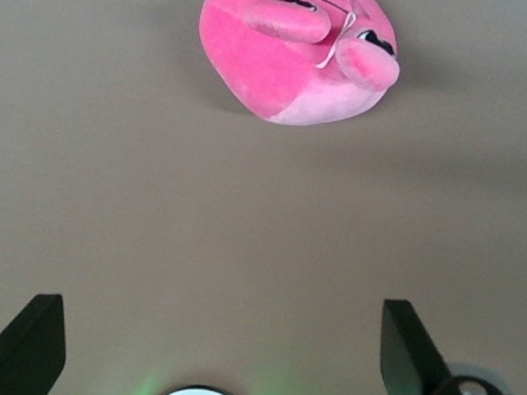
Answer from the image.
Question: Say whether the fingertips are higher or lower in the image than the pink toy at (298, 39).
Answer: lower

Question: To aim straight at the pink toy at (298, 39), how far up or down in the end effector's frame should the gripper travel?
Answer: 4.2 inches up

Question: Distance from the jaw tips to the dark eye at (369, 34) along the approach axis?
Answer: 10.0 inches

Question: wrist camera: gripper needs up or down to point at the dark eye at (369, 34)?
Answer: up

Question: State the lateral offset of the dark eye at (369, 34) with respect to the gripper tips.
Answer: 3.7 inches right

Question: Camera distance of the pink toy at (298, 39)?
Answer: 15.1 inches

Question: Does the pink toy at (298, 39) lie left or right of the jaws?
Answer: right

